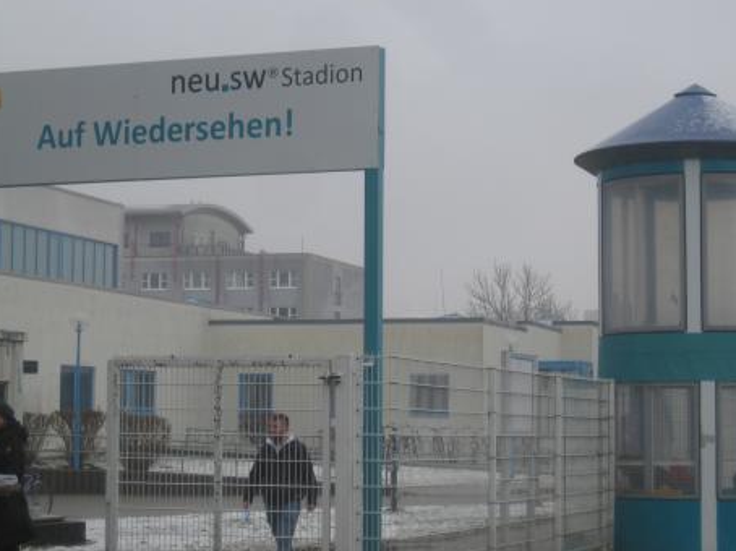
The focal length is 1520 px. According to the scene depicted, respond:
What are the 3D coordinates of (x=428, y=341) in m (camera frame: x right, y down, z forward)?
(1.93, 2.09, 48.20)

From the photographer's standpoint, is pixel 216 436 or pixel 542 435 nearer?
pixel 216 436

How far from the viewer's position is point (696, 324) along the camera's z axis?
669 inches

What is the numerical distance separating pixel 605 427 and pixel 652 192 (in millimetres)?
2801

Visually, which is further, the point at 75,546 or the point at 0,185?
the point at 75,546

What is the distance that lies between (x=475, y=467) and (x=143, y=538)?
3026 millimetres

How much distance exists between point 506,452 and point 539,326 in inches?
1602

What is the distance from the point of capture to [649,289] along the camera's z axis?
1758cm

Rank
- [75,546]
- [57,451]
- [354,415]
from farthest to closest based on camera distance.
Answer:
[57,451], [75,546], [354,415]

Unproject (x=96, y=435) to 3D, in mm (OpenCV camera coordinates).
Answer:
(-6333, 3726, 35463)

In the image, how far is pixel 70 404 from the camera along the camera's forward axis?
4185 centimetres

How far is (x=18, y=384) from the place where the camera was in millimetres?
14213

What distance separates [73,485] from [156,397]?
16699 mm

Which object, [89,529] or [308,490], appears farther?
[89,529]

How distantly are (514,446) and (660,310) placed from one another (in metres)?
3.79

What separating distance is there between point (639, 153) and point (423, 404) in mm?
5972

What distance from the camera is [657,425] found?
17.2 m

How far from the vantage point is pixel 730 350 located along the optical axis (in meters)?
16.9

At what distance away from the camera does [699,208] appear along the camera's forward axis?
1714 cm

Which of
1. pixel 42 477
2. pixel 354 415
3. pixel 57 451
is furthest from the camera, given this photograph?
pixel 57 451

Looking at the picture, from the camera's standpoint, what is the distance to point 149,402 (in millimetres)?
12440

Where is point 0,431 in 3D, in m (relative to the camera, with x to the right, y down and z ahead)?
(-2.54, 1.08, 10.53)

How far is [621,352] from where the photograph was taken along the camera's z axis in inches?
690
